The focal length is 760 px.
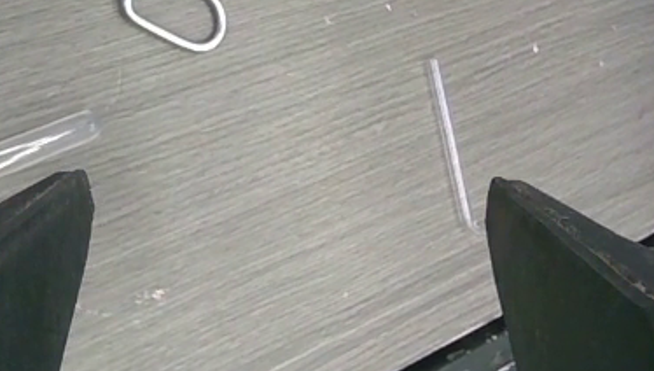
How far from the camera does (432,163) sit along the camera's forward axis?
387mm

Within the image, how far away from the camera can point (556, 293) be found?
0.112 metres

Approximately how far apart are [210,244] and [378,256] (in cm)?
8.6

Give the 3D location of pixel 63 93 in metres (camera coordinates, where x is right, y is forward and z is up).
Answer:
(-0.108, 0.303, 0.037)

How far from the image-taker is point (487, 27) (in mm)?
396

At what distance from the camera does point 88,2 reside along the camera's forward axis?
30.4 cm

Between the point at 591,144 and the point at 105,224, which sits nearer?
the point at 105,224

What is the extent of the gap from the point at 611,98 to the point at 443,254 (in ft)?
0.469

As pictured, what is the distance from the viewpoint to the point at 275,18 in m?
0.342

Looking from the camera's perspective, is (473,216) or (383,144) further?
(473,216)

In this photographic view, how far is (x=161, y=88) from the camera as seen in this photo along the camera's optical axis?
32.1cm

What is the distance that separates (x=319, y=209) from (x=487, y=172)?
0.099 meters

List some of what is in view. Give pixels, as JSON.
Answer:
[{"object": "slim clear stick", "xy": [448, 142]}]

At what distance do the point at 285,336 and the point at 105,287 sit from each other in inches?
3.43

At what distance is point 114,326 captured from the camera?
1.054 feet

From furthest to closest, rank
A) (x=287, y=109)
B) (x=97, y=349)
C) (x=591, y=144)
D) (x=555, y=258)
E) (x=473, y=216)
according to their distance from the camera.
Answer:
(x=591, y=144) > (x=473, y=216) > (x=287, y=109) > (x=97, y=349) > (x=555, y=258)

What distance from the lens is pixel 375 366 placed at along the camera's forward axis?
1.248 feet

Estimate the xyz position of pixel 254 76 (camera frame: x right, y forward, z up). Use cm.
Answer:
(-3.3, 34.0, 5.0)
